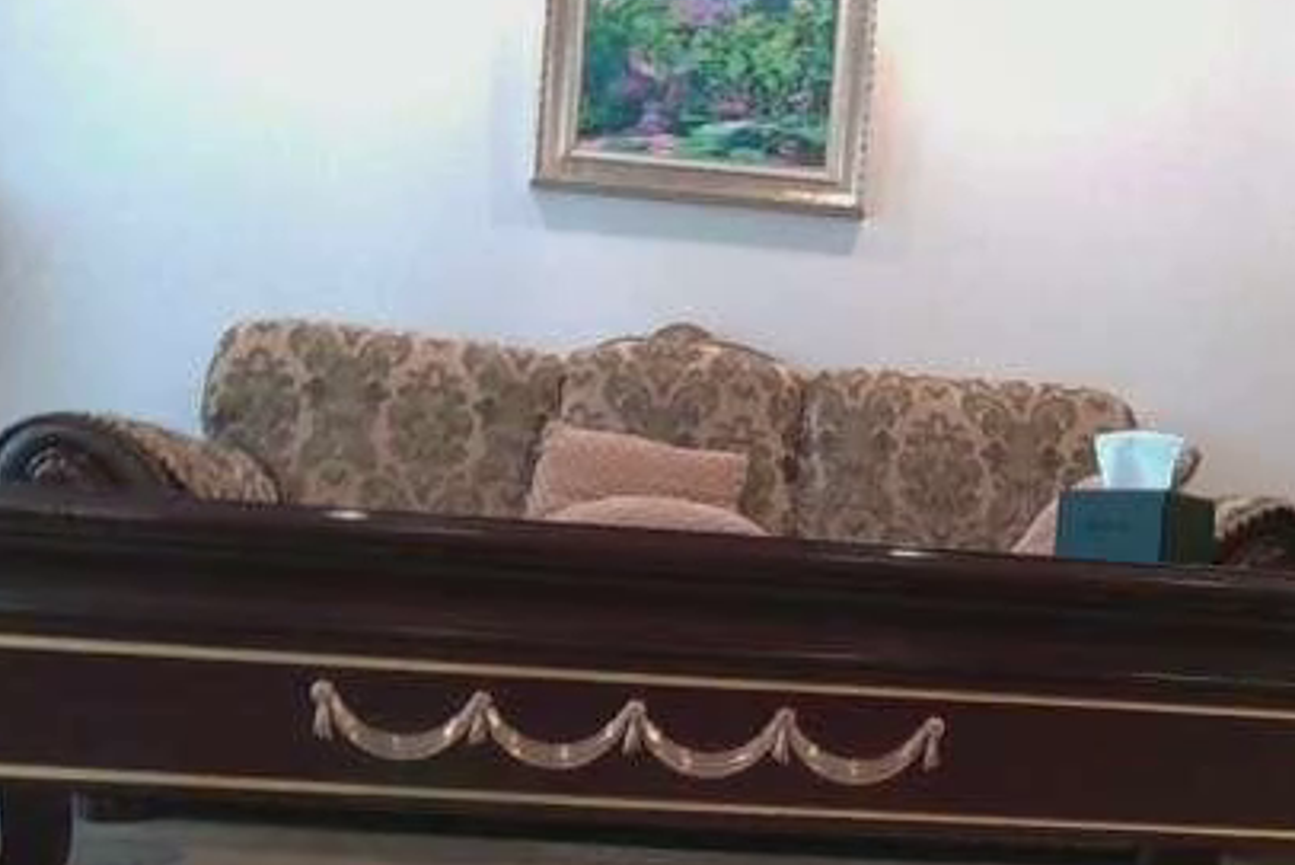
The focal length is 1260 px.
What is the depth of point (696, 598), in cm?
89.6
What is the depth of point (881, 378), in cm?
281.1
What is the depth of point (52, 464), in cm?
204.6
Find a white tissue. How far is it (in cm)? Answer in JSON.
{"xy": [1137, 461], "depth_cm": 133.3}
